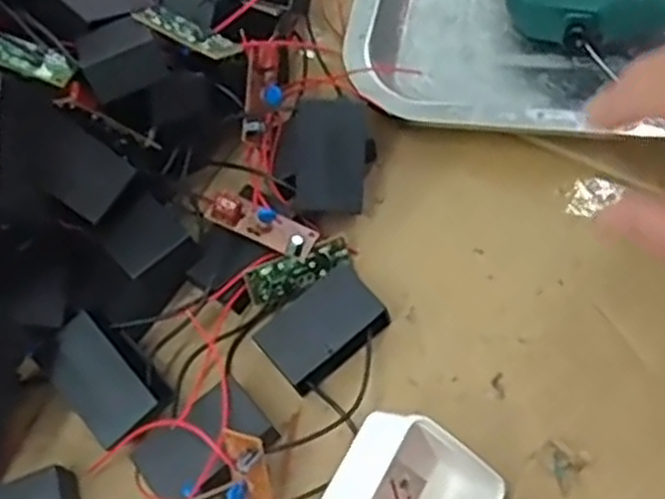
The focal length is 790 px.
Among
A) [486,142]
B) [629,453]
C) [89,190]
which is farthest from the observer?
[486,142]

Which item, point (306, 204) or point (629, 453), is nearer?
point (629, 453)

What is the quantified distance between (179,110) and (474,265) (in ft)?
0.47

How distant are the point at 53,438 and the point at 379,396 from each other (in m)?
0.13

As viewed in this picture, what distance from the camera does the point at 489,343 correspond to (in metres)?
0.32

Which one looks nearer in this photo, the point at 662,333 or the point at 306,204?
the point at 662,333

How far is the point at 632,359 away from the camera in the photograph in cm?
30.6

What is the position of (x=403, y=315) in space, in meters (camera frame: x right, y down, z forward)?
(0.030, 0.028, 0.330)

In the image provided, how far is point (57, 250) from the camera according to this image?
352 mm

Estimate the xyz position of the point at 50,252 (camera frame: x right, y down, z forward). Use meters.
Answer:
(-0.119, 0.001, 0.351)

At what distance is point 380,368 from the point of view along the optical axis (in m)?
0.32

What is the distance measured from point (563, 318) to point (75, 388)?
19.4 cm

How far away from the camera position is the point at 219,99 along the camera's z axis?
35.0 cm

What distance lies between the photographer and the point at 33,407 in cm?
33.9

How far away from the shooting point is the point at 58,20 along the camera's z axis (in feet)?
1.12

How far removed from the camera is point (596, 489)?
0.28 meters

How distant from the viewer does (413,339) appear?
0.32 meters

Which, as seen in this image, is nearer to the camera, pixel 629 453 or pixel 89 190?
pixel 629 453

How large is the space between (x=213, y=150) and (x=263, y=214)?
0.158 ft

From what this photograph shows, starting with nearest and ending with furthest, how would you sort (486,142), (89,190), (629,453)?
(629,453)
(89,190)
(486,142)

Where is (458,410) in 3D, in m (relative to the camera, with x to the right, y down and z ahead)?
(0.050, 0.063, 0.307)

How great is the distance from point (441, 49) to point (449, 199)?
85 millimetres

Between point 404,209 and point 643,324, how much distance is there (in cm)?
11.3
